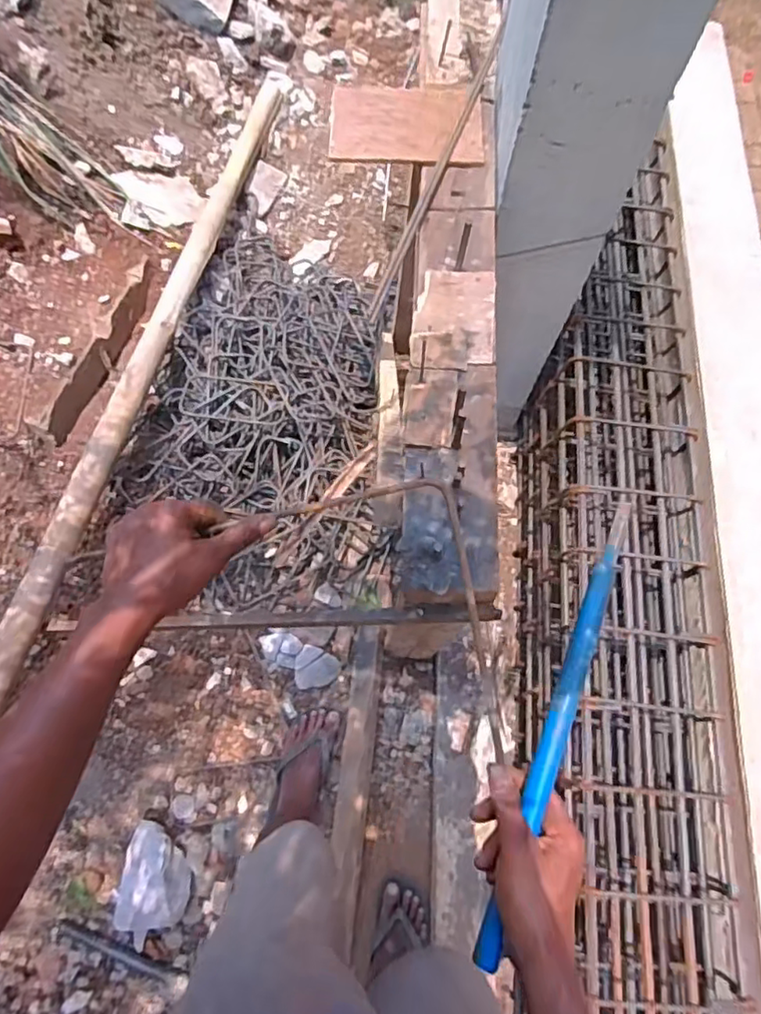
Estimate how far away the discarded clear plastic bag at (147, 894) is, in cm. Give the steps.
Opposite edges: (165, 831), (136, 950)
Real span ≈ 23.9 cm
Span in the image = √((165 - 136)² + (950 - 831)²) = 122 px
Focal length ≈ 590 px
Distance from the camera = focal length · real span / span in the image = 590 · 23.9 / 122 = 115.6 cm
